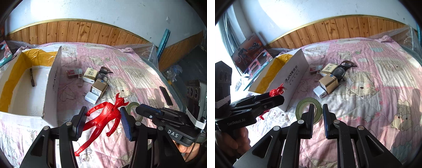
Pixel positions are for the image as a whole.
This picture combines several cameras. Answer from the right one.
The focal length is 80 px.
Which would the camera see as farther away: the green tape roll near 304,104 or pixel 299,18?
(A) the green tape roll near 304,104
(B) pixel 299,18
(B)
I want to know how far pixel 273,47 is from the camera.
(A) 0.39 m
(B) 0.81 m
(B)
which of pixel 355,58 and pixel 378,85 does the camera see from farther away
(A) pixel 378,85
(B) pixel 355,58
(B)
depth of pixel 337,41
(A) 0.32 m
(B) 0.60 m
(B)
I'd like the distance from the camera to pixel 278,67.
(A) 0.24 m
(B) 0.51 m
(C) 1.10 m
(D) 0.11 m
(B)
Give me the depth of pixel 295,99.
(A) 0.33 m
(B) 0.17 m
(A)
